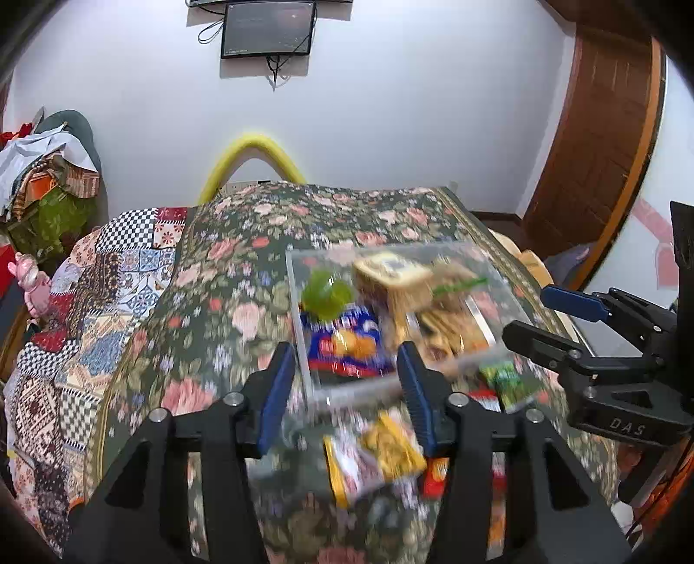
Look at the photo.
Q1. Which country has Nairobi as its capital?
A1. Nairobi is the capital of Kenya.

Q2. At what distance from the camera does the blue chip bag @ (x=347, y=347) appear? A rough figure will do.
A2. ~23 cm

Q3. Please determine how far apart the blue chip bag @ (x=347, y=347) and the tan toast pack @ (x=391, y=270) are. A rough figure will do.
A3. ~9 cm

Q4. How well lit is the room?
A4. Brightly and fairly evenly lit.

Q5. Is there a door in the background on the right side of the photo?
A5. Yes, a brown one.

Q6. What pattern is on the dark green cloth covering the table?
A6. It has a floral pattern with pink and pale flowers.

